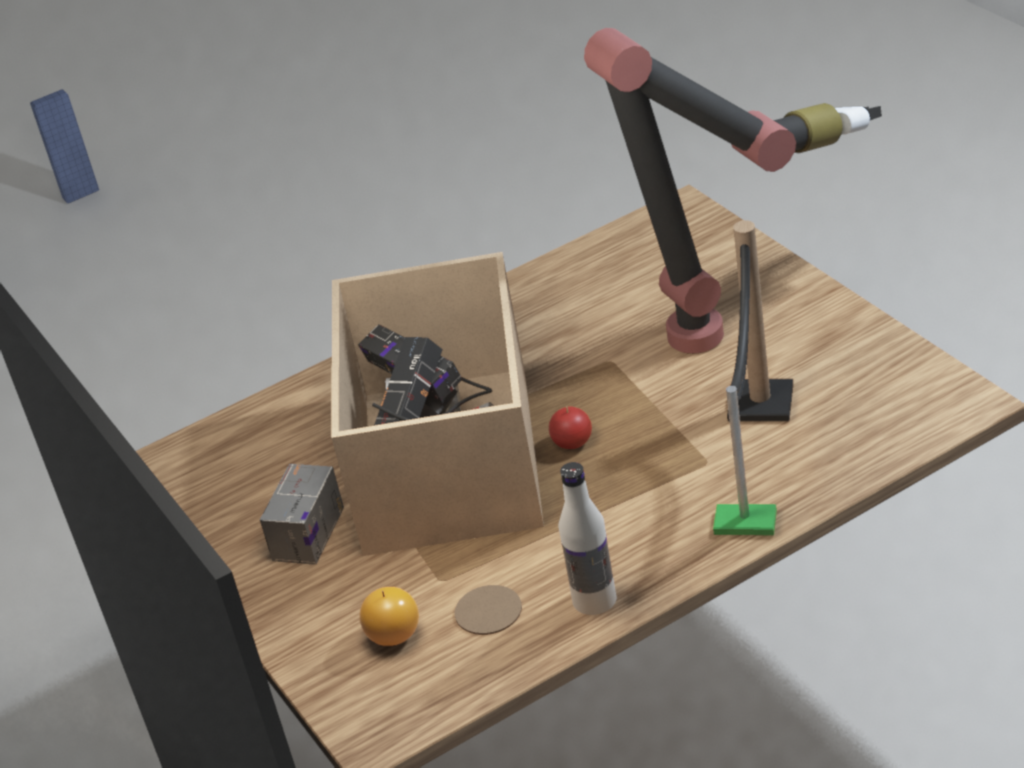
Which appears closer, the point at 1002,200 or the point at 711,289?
the point at 711,289

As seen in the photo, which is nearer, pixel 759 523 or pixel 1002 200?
pixel 759 523

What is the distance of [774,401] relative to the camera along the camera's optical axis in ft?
9.564

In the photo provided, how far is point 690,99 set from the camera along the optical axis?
9.157 ft

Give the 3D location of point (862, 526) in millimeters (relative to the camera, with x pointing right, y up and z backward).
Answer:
(656, -267, -3696)

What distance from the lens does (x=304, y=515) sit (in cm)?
276.9

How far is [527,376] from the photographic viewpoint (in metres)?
3.079

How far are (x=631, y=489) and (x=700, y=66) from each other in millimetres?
2541

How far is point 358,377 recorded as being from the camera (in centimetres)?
302.1

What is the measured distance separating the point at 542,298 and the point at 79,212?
2164 millimetres

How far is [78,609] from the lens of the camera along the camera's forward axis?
12.616 feet

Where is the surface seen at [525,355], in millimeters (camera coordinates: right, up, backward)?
(21, 45, -3122)

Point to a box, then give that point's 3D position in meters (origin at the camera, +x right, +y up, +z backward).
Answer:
(302,514), at (-0.294, -0.183, -2.771)

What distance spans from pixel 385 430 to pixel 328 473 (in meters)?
0.199

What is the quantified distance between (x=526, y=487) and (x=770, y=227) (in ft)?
6.325

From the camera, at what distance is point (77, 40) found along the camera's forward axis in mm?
5834

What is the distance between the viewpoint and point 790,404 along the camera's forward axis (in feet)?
9.546

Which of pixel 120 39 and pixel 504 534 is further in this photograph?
pixel 120 39
